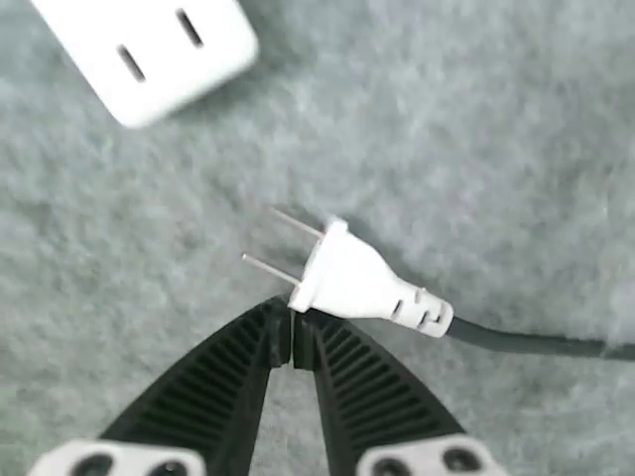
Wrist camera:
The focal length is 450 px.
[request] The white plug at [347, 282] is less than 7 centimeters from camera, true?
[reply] no
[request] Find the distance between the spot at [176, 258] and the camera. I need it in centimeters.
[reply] It's about 12.0 centimeters away.
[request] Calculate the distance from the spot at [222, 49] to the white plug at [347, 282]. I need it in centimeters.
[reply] About 6.0 centimeters apart.
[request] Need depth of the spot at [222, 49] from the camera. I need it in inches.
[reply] Approximately 3.3 inches.
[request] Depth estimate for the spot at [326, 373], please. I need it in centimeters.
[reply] Its depth is about 10.0 centimeters.
